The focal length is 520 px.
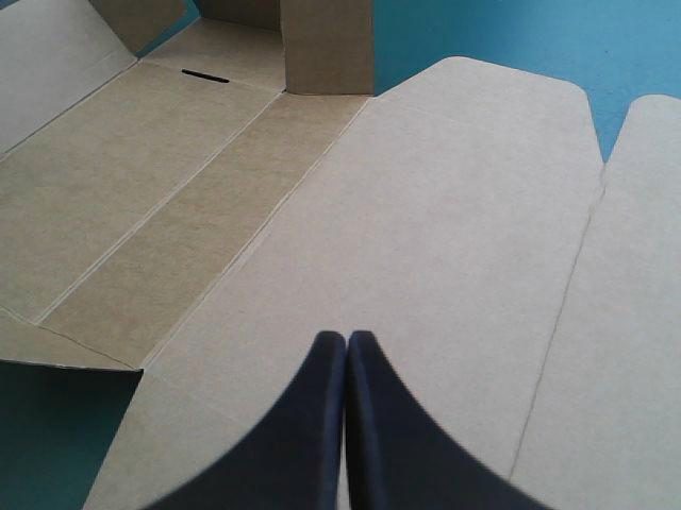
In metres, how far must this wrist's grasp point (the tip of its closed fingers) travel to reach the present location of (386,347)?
0.172

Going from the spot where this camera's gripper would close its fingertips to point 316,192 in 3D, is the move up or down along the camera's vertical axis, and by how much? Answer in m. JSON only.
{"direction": "up", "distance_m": 0.060}

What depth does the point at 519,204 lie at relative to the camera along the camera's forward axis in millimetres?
356

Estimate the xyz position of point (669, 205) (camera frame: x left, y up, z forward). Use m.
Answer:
(-0.213, 0.016, 0.343)

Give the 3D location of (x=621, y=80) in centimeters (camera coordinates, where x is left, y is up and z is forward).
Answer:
(-23.6, 12.6, 44.4)

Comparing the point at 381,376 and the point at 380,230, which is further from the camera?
the point at 380,230

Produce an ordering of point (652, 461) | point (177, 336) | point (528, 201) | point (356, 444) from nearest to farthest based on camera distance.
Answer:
point (356, 444) < point (652, 461) < point (177, 336) < point (528, 201)

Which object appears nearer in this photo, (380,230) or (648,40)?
(380,230)

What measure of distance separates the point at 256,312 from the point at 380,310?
73mm

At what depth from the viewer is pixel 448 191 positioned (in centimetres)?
37.1

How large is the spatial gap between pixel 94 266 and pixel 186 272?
0.214 ft

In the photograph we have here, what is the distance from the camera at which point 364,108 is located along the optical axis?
451mm

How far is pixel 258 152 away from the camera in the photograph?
422 millimetres

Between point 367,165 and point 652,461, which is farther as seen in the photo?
point 367,165

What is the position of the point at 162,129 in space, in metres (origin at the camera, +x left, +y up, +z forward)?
(0.153, 0.088, 0.457)

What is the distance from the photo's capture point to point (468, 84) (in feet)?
1.517

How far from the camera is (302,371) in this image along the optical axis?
0.098 metres

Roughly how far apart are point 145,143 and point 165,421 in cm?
25.4

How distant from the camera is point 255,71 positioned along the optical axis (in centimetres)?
51.2

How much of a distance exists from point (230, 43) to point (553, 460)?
0.487 meters

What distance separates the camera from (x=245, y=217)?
371mm

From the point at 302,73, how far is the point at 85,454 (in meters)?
0.338

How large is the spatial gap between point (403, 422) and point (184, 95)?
46.7cm

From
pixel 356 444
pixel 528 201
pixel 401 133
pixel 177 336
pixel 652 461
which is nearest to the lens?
pixel 356 444

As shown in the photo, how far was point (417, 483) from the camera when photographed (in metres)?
0.065

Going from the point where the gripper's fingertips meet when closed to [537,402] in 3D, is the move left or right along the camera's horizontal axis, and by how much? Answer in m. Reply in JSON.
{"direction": "right", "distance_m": 0.097}

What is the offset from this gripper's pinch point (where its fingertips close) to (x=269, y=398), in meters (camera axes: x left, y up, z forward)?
(0.038, -0.056, 0.152)
